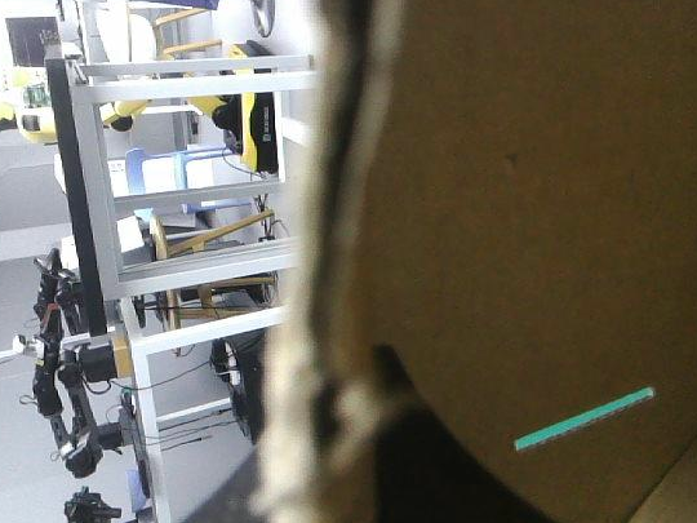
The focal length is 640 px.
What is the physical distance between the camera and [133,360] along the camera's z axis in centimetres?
199.0

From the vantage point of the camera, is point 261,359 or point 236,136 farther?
point 236,136

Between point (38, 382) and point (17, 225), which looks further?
point (17, 225)

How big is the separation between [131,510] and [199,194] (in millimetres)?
1587

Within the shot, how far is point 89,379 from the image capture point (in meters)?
2.001

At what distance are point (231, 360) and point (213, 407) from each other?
0.322 meters

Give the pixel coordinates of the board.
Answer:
[559, 205]

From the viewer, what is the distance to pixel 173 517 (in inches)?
92.72

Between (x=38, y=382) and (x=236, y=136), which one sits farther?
(x=236, y=136)

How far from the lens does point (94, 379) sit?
6.587ft

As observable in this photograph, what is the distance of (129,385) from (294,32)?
1966 millimetres

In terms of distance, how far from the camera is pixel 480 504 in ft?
0.229

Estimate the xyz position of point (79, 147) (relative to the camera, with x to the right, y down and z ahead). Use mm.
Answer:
(-748, -317, 1770)

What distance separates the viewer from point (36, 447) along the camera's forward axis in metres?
3.638

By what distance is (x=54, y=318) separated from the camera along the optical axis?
7.090 feet

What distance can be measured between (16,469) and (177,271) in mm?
2218

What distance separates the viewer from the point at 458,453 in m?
0.081

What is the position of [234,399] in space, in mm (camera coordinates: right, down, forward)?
(-433, 522, 2457)
